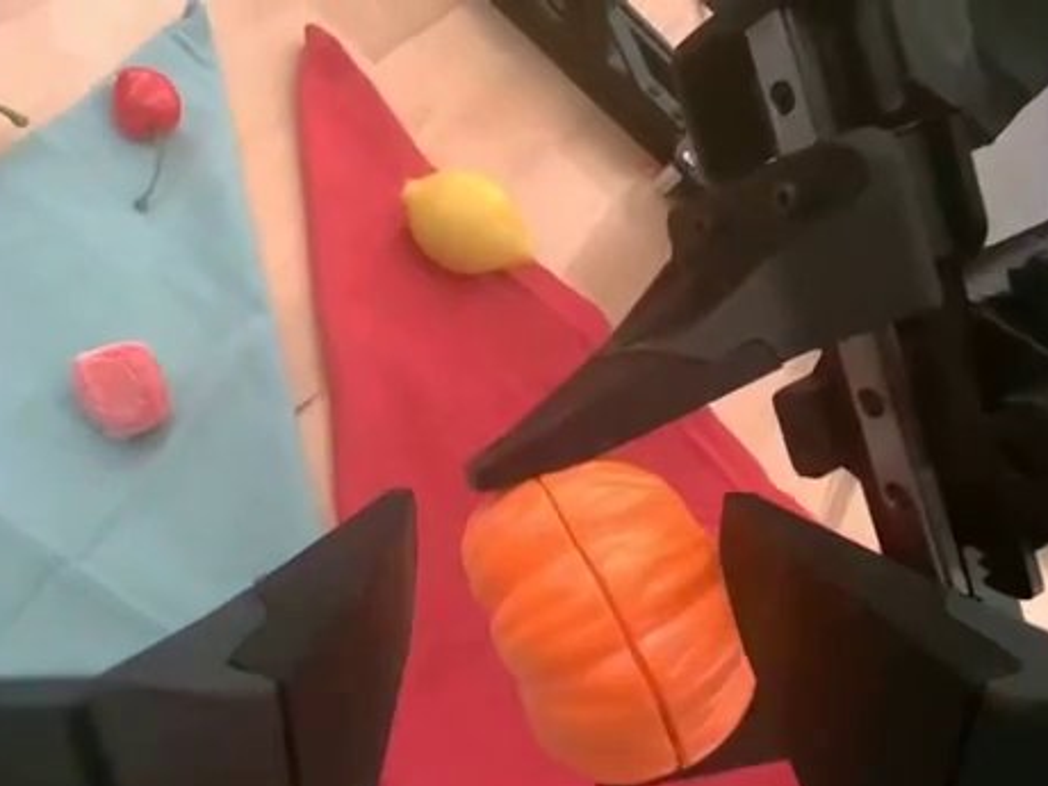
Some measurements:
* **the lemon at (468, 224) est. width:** 1.7 in
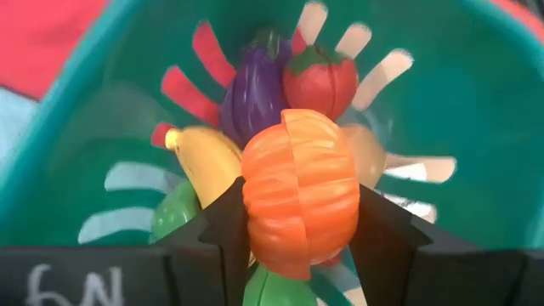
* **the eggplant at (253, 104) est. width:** 1.3 in
